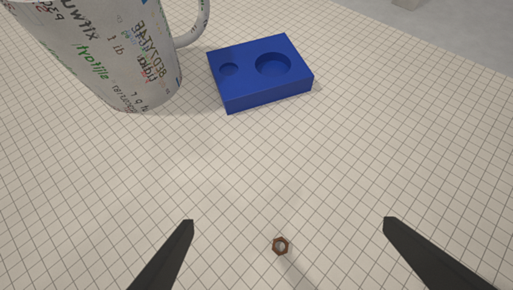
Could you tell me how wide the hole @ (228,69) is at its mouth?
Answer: 17 millimeters
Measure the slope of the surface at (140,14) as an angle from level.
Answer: 89 degrees
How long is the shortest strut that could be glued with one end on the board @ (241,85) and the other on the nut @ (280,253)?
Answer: 105 millimeters
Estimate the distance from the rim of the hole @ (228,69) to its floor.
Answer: 4 millimeters
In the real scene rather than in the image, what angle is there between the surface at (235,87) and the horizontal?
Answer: 0 degrees
